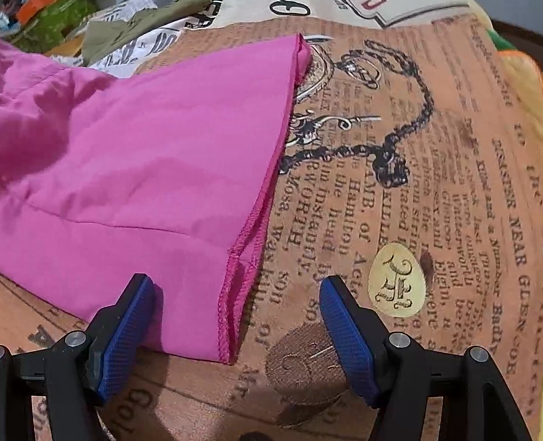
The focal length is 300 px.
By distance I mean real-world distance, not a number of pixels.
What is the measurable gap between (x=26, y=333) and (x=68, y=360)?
0.059m

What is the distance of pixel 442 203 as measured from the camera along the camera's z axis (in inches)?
6.37

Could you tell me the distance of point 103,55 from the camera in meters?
0.379

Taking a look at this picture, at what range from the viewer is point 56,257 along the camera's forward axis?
0.375 ft

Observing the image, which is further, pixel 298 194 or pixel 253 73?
pixel 253 73

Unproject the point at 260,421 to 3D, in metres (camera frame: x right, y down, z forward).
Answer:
(-0.001, 0.067, 0.082)

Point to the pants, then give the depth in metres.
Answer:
(128, 158), 0.152 metres

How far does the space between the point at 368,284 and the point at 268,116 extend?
4.72 inches

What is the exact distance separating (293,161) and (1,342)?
0.178m

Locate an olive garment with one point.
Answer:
[143, 19]

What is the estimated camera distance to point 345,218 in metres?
0.148

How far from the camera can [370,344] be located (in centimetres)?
7.6

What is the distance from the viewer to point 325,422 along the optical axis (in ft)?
0.276

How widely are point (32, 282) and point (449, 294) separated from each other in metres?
0.207

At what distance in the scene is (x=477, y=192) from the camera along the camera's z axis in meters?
0.167

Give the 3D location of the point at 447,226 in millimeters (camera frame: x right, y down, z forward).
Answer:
(106, 5, 154)

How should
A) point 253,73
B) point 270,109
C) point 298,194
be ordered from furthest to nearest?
point 253,73
point 270,109
point 298,194

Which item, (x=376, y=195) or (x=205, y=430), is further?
(x=376, y=195)

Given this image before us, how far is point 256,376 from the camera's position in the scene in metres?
0.094
